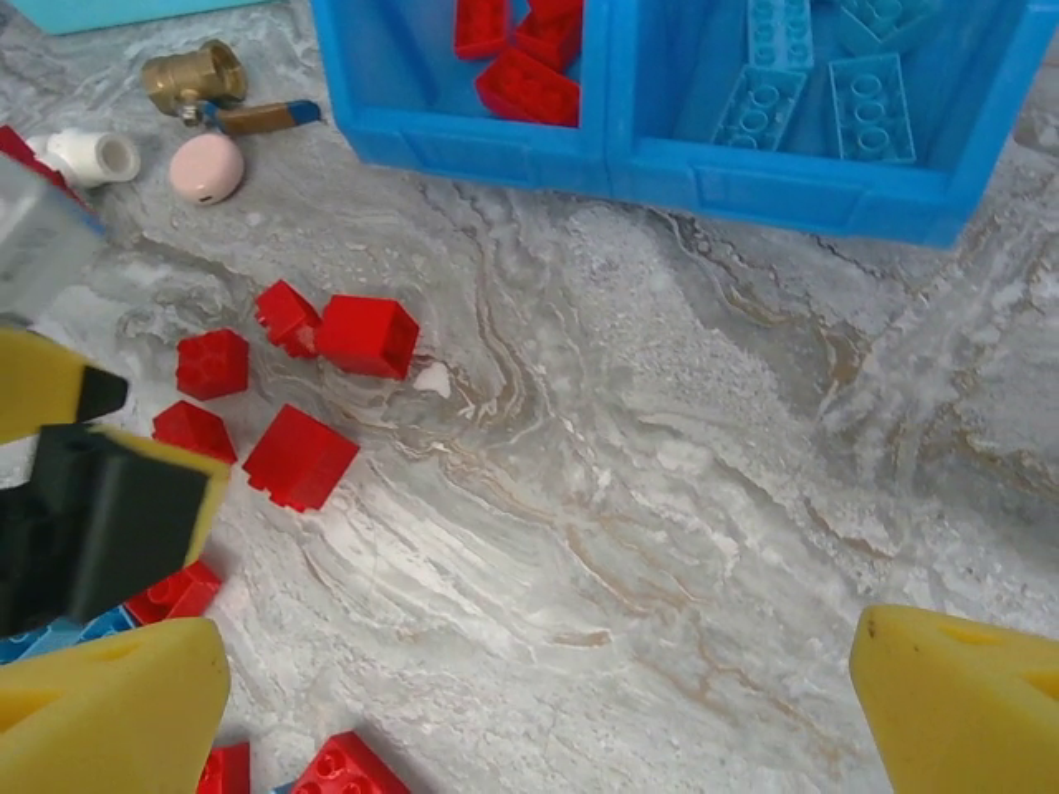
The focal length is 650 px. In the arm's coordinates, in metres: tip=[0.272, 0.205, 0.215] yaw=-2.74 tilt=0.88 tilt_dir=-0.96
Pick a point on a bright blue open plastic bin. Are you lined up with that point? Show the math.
Bright blue open plastic bin: at (695, 174)
Where the gripper would land if lowered vertically: (652, 662)
Error right in the picture ≈ 0.042 m
Error up in the picture ≈ 0.201 m
Picture right, in the arm's axes = (cos(yaw), sin(yaw)) = (cos(-2.74), sin(-2.74)) = (-0.920, -0.391)
Picture up, in the arm's axes = (-sin(yaw), cos(yaw)) = (0.391, -0.920)
Move = error right * picture right + error up * picture up = 0.042 * (-0.920, -0.391) + 0.201 * (0.391, -0.920) = (0.040, -0.201) m
Target = tip + move = (0.272, 0.205) + (0.040, -0.201) = (0.312, 0.004) m
Distance to move = sqrt(0.040^2 + (-0.201)^2) = 0.205 m
Lined up (within 0.02 m)? 0.205 >= 0.02, so no
